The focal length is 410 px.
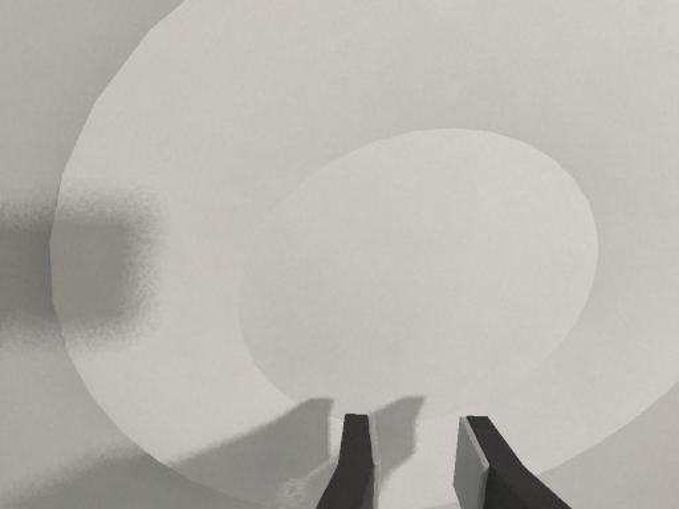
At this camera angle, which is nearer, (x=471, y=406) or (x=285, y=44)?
(x=285, y=44)

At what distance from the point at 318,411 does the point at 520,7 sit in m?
0.128

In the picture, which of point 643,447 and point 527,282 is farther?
point 643,447

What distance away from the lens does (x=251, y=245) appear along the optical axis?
106 millimetres

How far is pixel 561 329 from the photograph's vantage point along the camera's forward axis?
5.34 inches

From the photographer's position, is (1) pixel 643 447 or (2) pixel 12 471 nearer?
(2) pixel 12 471

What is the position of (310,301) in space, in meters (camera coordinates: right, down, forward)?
(-0.008, 0.013, 0.118)

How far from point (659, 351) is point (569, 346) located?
1.07 inches

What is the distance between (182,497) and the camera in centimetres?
16.8

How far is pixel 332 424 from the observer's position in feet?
0.480

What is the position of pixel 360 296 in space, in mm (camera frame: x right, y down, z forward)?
(6, 12, 119)

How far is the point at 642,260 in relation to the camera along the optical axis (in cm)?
11.8

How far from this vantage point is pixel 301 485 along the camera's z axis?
15.0 cm

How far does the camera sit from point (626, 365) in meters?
0.138

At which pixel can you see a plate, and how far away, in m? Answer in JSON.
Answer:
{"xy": [375, 235], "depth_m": 0.109}

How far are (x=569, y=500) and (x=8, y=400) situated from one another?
24.6cm

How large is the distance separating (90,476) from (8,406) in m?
0.044

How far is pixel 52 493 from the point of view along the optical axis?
0.515 feet
